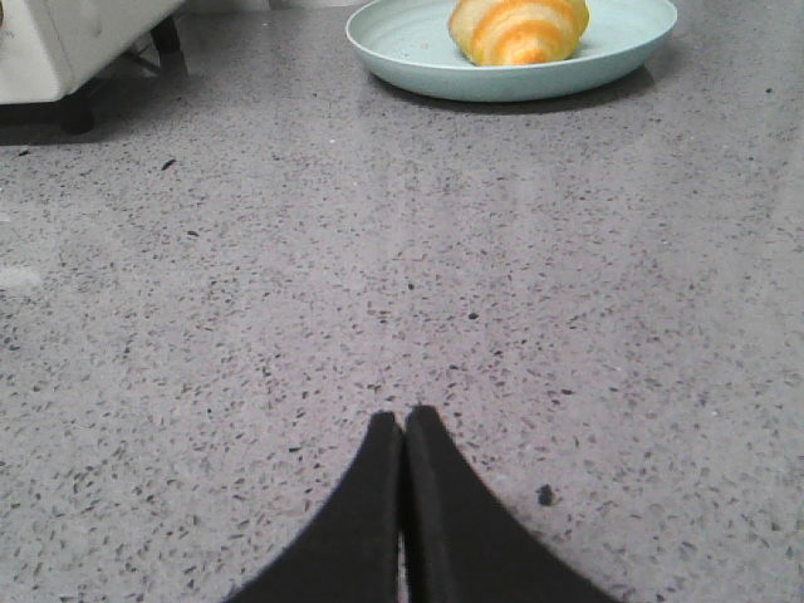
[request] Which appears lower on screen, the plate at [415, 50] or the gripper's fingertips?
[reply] the gripper's fingertips
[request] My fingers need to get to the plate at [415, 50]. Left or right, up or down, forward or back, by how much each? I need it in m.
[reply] right: 0.010 / up: 0.075 / forward: 0.358
